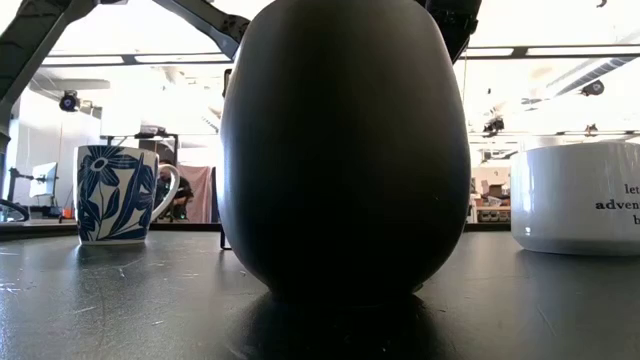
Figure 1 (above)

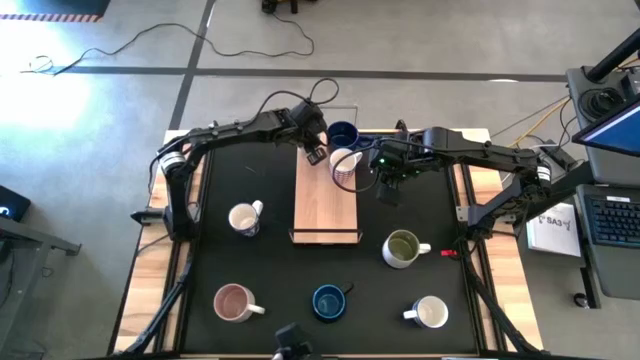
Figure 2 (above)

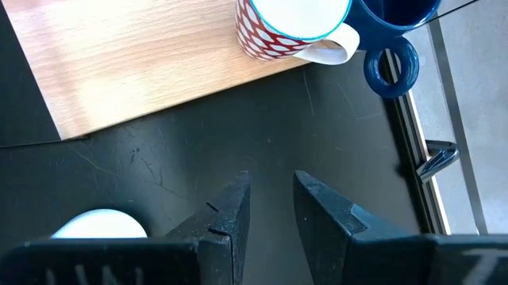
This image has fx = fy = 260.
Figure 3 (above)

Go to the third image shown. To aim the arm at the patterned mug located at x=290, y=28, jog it 0.016 metres right and 0.068 metres up.
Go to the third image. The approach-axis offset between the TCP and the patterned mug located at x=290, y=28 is 0.111 metres.
